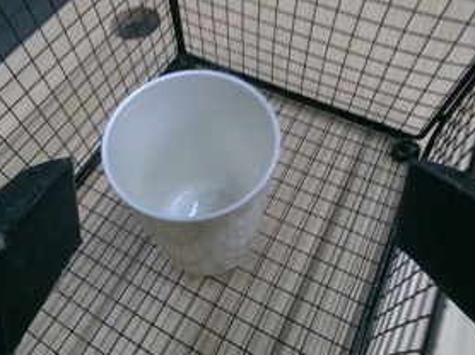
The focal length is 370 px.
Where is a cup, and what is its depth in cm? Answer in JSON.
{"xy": [193, 168], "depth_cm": 23.9}
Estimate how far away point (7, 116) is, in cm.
30.8
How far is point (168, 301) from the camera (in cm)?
21.9
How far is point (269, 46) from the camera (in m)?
0.331
